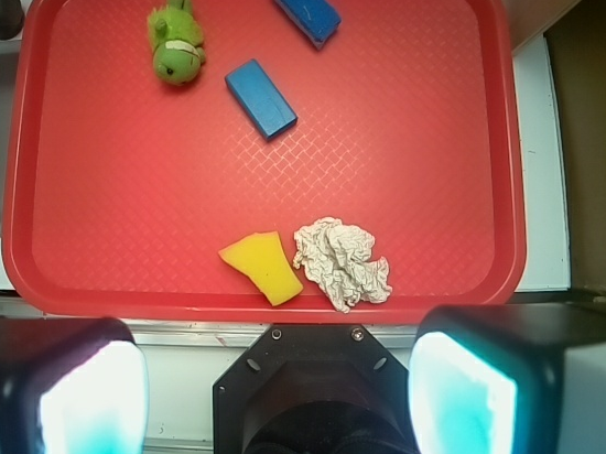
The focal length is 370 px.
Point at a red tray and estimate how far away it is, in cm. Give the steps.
Position in the image: (258, 303)
Edges: (10, 139), (519, 139)
Span in pixels = 519 - 10 = 509 px
True span ≈ 41.3 cm
Depth = focal length * true span / span in pixels = 370 * 41.3 / 509 = 30.0 cm
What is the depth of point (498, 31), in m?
0.288
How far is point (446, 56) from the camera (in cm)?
29.8
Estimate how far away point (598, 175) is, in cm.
25.5
